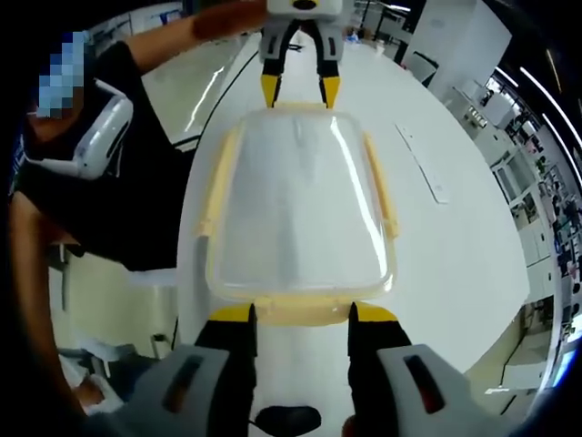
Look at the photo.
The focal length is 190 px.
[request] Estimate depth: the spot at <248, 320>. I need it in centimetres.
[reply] 8.4 centimetres.
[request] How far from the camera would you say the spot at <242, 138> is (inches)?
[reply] 7.2 inches.
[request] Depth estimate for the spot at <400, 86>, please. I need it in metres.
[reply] 0.725 metres.
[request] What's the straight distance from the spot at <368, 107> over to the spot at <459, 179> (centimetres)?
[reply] 38.3 centimetres.
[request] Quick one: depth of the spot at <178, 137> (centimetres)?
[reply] 61.6 centimetres.
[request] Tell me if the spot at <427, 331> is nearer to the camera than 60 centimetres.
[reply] Yes.
